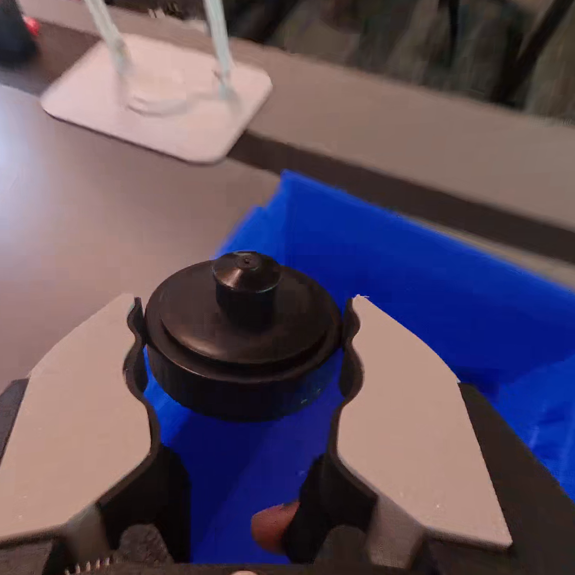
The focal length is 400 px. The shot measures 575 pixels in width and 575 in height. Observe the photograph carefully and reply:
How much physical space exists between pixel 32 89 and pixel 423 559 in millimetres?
580

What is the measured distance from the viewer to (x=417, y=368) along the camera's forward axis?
3.84 inches

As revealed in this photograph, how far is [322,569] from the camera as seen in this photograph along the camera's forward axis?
0.167 feet

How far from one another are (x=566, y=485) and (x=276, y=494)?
0.509 feet

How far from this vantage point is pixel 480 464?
0.242 feet

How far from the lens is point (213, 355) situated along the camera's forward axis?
0.110 m

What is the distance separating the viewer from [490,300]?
0.258 metres

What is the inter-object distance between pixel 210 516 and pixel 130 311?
0.631 ft

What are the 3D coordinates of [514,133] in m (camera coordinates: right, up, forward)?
(0.231, 0.156, 0.467)

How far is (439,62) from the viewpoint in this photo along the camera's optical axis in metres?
1.800

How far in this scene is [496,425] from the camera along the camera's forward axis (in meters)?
0.083

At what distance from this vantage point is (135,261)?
0.342 m

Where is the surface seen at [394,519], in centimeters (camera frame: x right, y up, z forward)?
(1.7, -3.8, 6.3)

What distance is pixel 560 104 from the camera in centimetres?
169.8

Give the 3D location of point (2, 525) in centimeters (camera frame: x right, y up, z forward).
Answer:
(-4.4, -3.7, 5.3)
